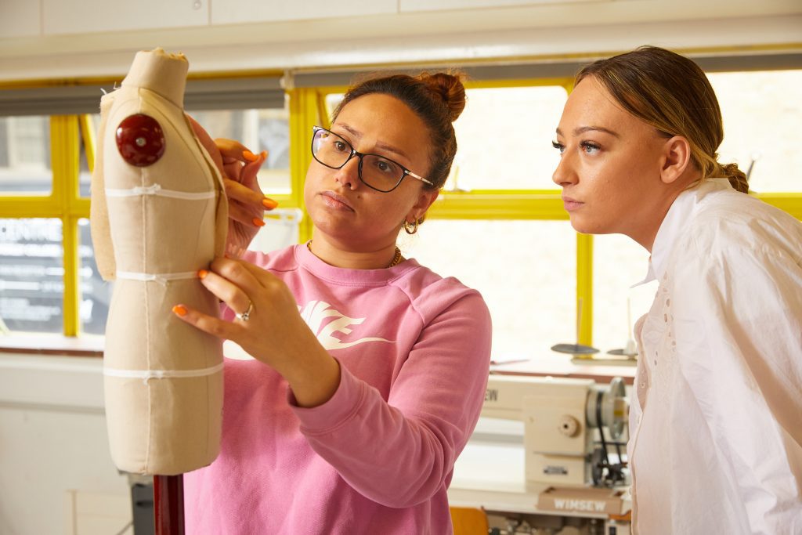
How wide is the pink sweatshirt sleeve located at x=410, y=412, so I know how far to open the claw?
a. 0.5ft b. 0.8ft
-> a
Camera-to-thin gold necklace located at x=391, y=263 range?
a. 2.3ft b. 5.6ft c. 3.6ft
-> b
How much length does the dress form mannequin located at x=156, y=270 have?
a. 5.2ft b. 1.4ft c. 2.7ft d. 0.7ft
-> b
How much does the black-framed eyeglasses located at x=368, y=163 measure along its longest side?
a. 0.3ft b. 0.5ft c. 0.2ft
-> b
